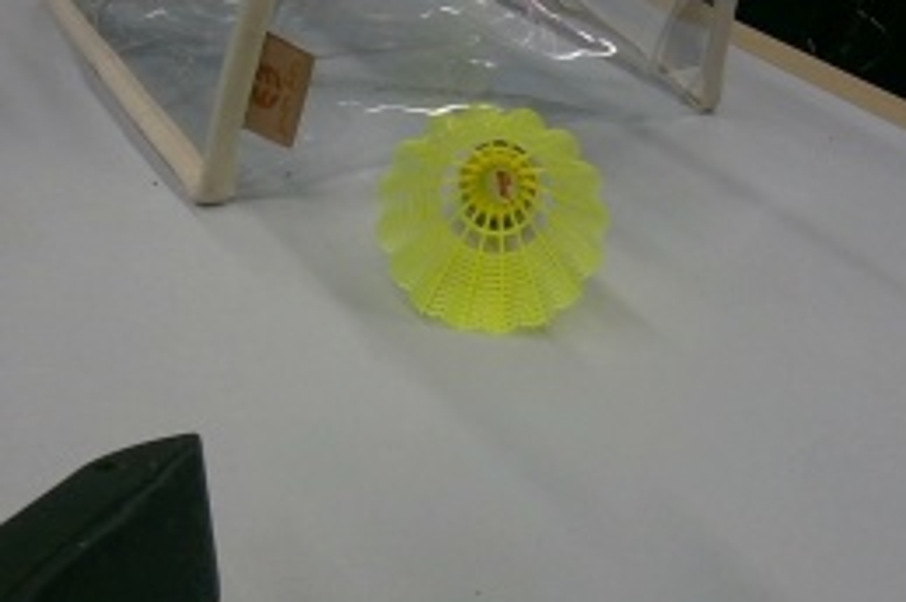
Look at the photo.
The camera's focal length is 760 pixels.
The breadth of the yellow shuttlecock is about 6 cm.
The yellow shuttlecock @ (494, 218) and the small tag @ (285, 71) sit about 9 cm from each other.
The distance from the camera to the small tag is 24 cm.
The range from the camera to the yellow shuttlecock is 22 cm.
